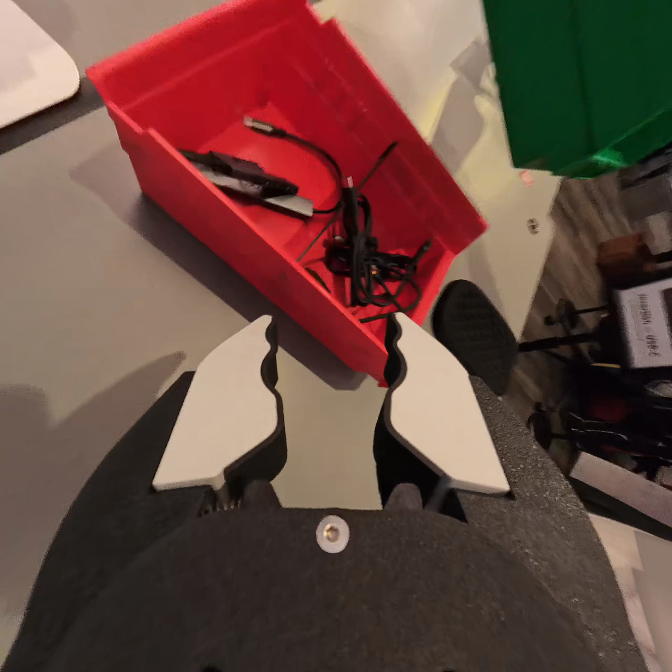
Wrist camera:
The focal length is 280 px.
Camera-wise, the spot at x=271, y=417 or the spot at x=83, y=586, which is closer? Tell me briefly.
The spot at x=83, y=586 is closer to the camera.
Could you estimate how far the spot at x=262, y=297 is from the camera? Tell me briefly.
About 282 mm.
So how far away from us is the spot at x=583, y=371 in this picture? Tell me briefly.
Depth: 1799 mm.
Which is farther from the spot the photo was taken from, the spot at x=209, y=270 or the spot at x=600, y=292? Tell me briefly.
The spot at x=600, y=292.
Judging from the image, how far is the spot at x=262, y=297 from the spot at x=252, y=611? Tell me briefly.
About 261 mm, straight-line.
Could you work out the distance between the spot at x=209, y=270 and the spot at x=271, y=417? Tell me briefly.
Looks like 226 mm.
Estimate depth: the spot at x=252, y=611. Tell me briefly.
41 mm.
